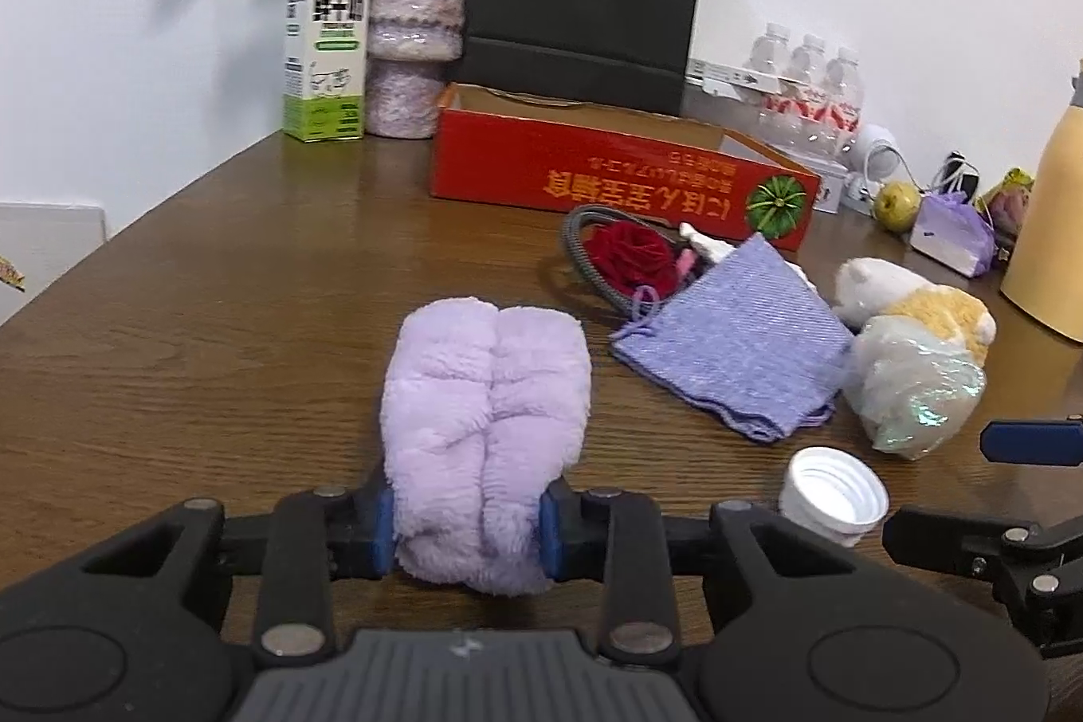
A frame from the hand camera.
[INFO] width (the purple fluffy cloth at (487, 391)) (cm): 4.4
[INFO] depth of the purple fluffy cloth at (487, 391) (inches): 5.5
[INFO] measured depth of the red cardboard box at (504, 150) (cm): 43.6
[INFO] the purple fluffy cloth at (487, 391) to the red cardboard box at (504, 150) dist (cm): 33.1
